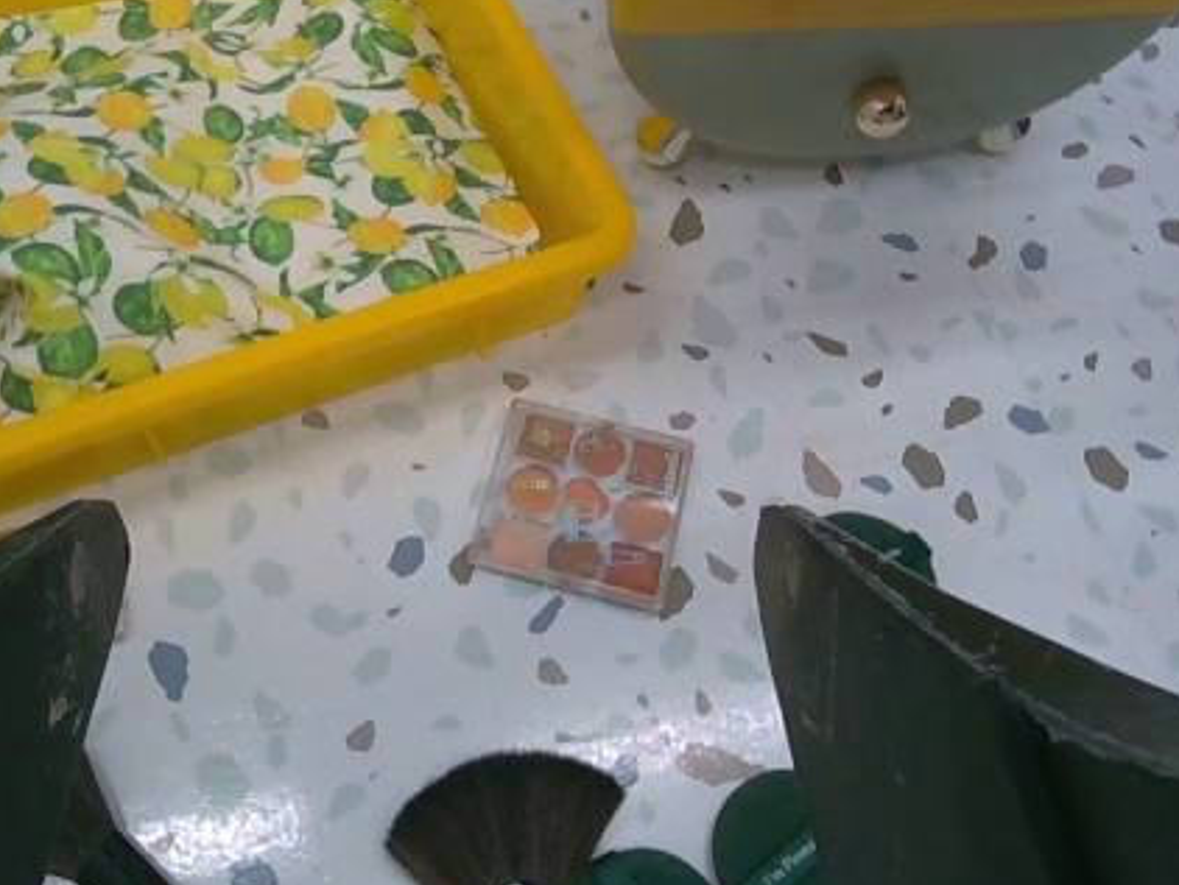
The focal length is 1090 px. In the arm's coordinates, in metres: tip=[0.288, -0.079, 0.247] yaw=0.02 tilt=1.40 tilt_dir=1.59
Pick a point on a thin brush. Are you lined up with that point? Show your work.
Thin brush: at (495, 841)
Going straight down, the gripper lands at: (465, 809)
Offset right in the image ≈ 0.010 m
Offset up in the image ≈ -0.009 m
Image right, in the arm's axes = (cos(yaw), sin(yaw)) = (cos(0.02), sin(0.02)) = (1.000, 0.020)
Image up, in the arm's axes = (-sin(yaw), cos(yaw)) = (-0.020, 1.000)
Move = offset right × image right + offset up × image up = 0.010 × (1.000, 0.020) + (-0.009) × (-0.020, 1.000) = (0.010, -0.009) m
Goal = tip + move = (0.288, -0.079) + (0.010, -0.009) = (0.298, -0.088) m
Distance to move = √(0.010² + (-0.009)²) = 0.013 m
Lined up (within 0.02 m)? 0.013 < 0.02, so yes
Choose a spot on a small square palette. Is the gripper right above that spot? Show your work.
Small square palette: at (582, 501)
Going straight down, the gripper lands at: (465, 809)
Offset right in the image ≈ 0.041 m
Offset up in the image ≈ 0.103 m
Image right, in the arm's axes = (cos(yaw), sin(yaw)) = (cos(0.02), sin(0.02)) = (1.000, 0.020)
Image up, in the arm's axes = (-sin(yaw), cos(yaw)) = (-0.020, 1.000)
Move = offset right × image right + offset up × image up = 0.041 × (1.000, 0.020) + 0.103 × (-0.020, 1.000) = (0.039, 0.104) m
Goal = tip + move = (0.288, -0.079) + (0.039, 0.104) = (0.327, 0.025) m
Distance to move = √(0.039² + 0.104²) = 0.111 m
Lined up (within 0.02 m)? 0.111 ≥ 0.02, so no
